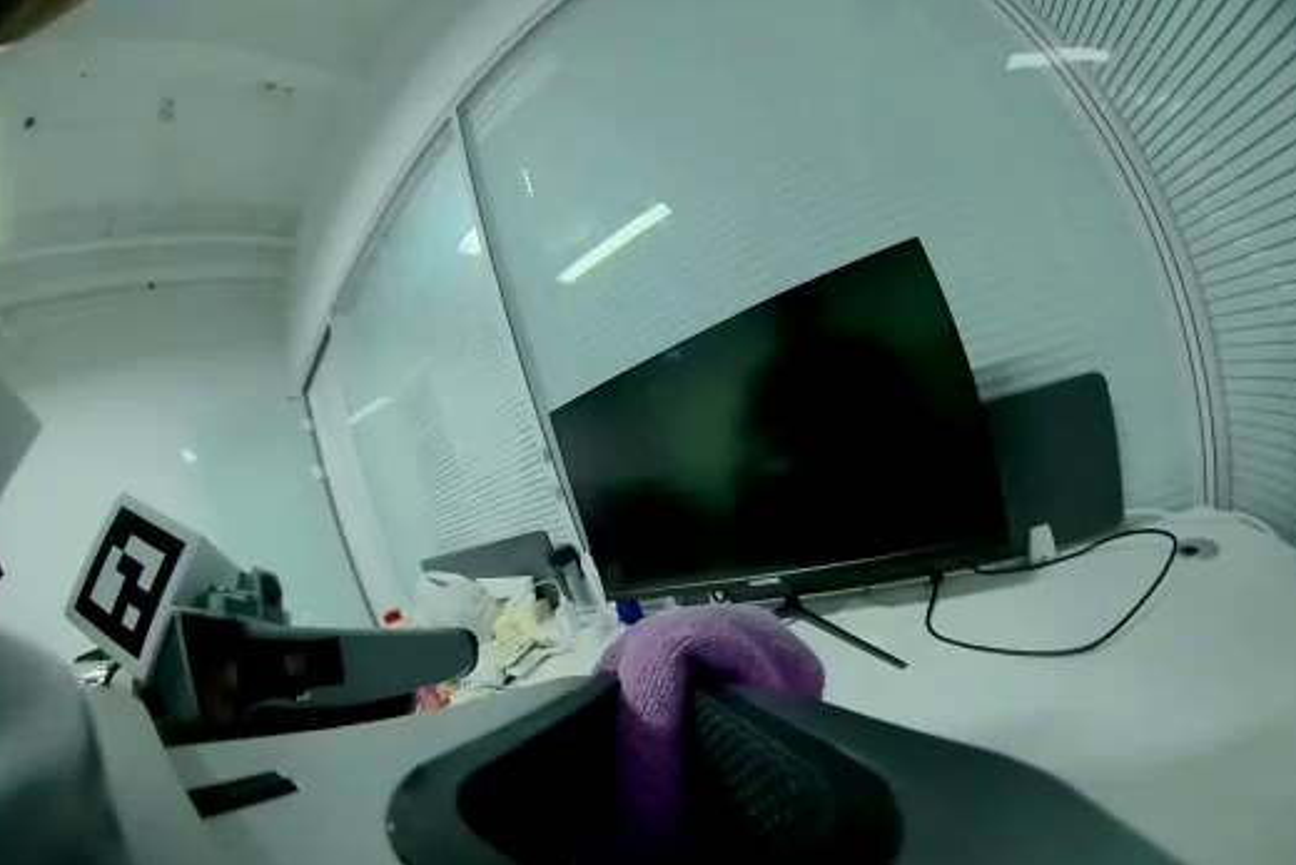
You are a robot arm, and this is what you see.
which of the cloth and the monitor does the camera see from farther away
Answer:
monitor
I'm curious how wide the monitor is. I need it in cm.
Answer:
35.8
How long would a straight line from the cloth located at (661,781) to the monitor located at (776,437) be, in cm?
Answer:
42.9
